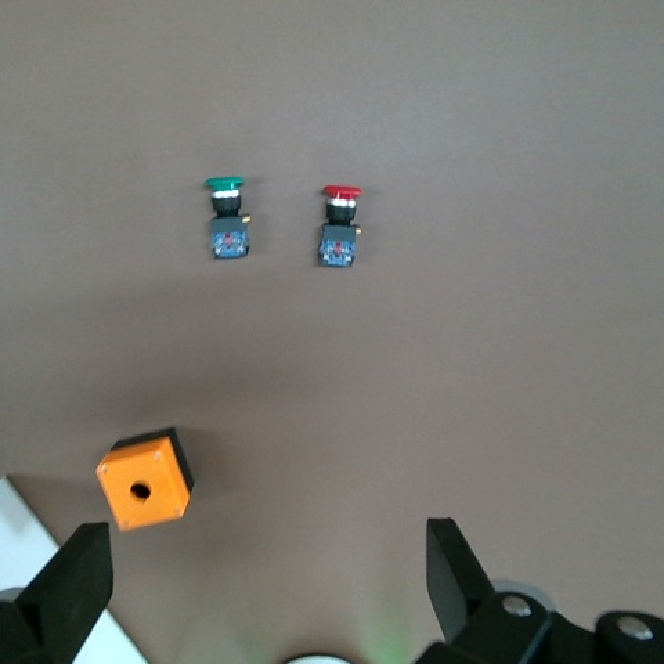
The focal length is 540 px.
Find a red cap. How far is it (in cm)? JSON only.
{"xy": [346, 192], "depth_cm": 52.2}
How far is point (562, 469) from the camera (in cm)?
62.2
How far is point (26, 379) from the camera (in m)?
0.593
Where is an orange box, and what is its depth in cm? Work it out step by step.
Position in the image: (145, 477)
Edge pixels: (131, 437), (159, 521)
Span in pixels = √((159 - 131)² + (521 - 437)²) = 89 px
Actual span ≈ 9.6 cm
Depth = focal length × actual span / span in pixels = 540 × 9.6 / 89 = 58.2 cm
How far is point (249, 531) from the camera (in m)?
0.640
